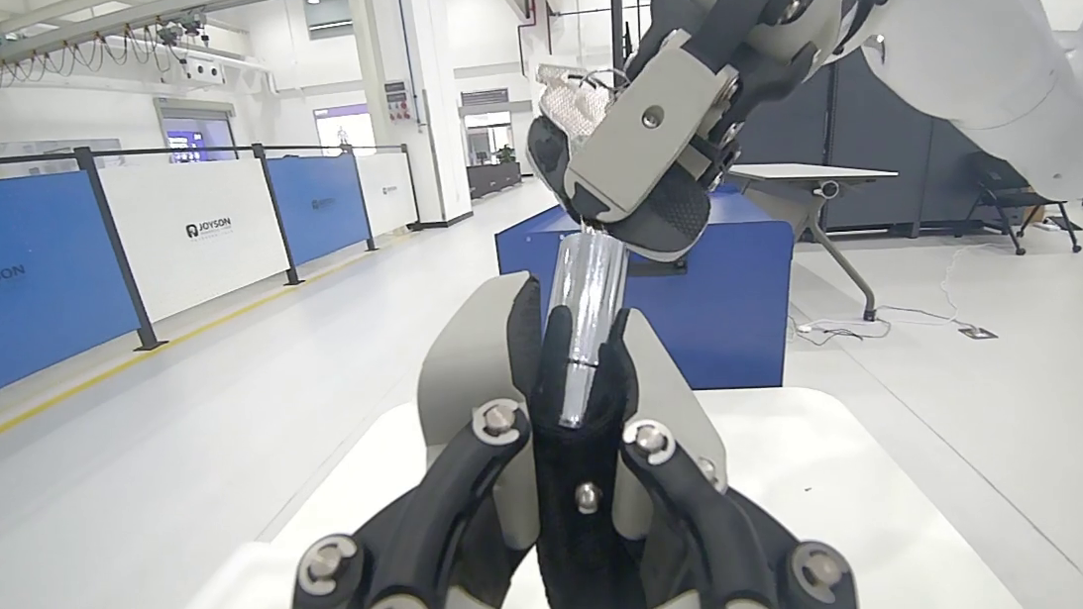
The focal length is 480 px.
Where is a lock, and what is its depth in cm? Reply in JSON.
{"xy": [590, 284], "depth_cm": 11.8}
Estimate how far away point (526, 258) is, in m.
0.690
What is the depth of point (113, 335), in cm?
290.1
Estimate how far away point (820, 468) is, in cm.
47.1
